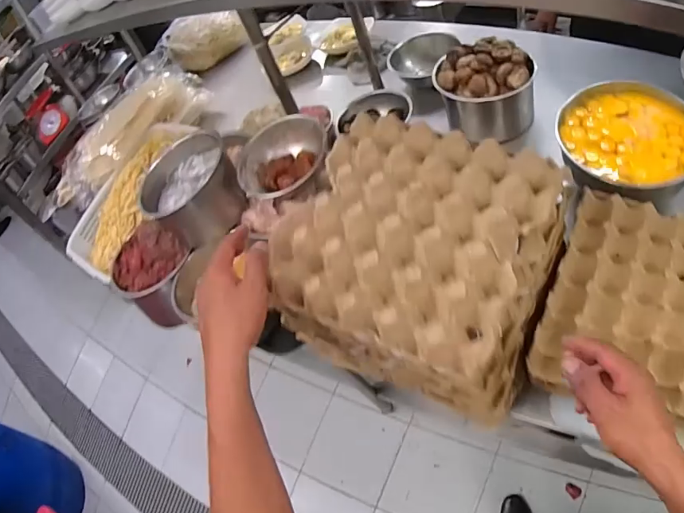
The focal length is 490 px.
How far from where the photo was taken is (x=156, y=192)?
2.708 ft

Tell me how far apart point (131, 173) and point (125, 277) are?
30.1cm

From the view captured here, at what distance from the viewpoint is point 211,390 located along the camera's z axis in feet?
1.434

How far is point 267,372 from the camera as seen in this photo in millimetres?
1815

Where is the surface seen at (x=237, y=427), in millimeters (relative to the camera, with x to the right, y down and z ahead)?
(-102, 147, 419)

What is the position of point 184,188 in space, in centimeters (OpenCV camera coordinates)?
(-28.6, -11.9, 83.4)

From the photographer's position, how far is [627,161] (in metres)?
0.650

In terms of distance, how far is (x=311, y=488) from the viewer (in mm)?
1542

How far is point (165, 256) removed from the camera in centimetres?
87.3

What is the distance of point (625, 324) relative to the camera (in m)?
0.519

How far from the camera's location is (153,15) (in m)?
1.286

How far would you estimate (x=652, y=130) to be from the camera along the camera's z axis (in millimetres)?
644

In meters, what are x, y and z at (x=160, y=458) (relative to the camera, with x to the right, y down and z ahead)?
(-0.778, 0.747, 1.747)
